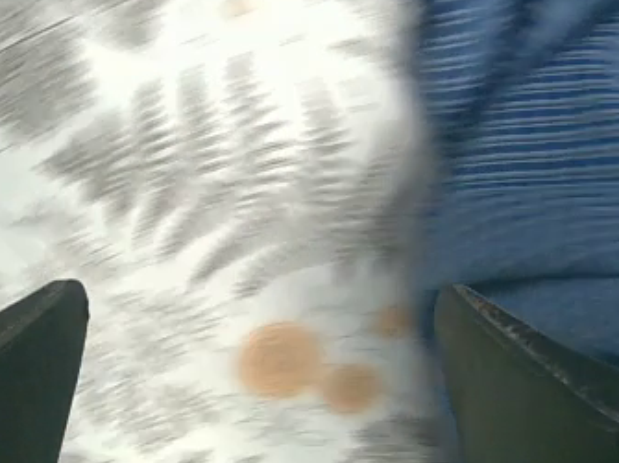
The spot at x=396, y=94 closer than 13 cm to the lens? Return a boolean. false
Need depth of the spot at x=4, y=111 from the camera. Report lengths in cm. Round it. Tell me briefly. 26 cm from the camera.
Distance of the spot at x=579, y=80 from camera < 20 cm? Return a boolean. false
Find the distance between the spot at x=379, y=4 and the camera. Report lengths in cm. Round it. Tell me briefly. It's roughly 29 cm from the lens.
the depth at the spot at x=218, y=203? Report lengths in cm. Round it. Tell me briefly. The depth is 30 cm.
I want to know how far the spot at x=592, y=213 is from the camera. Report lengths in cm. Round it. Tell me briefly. It's 30 cm away.
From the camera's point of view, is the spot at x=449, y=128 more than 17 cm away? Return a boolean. true
